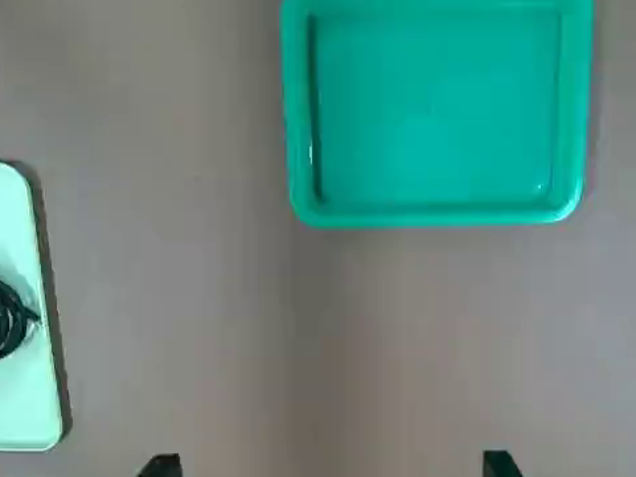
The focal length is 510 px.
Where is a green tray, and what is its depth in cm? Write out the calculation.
Position in the image: (438, 89)
Edge pixels: (284, 103), (588, 97)
Span in pixels = sqrt((588 - 284)**2 + (103 - 97)**2) = 304 px
True span ~ 33.7 cm
Distance = focal length * true span / span in pixels = 510 * 33.7 / 304 = 56.5 cm
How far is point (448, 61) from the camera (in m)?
0.575
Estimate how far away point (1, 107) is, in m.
0.595
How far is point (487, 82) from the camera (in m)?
0.579
